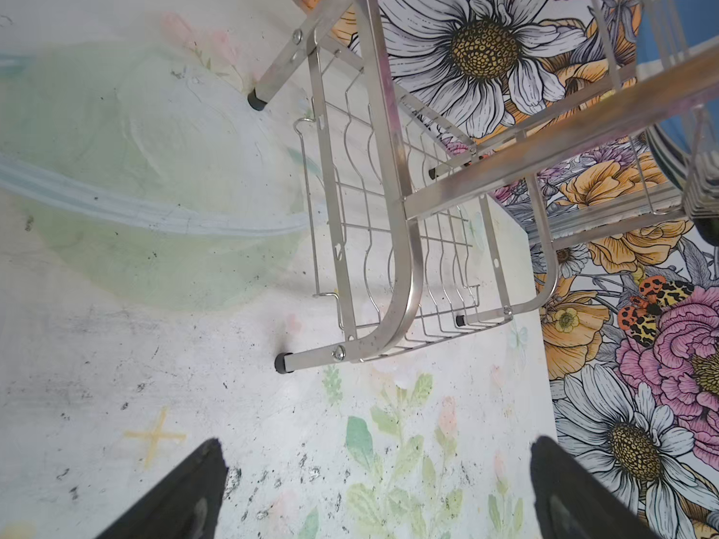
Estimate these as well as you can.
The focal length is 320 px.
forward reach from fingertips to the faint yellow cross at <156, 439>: 7.1 centimetres
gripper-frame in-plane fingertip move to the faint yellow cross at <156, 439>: left 13.6 centimetres / down 8.4 centimetres
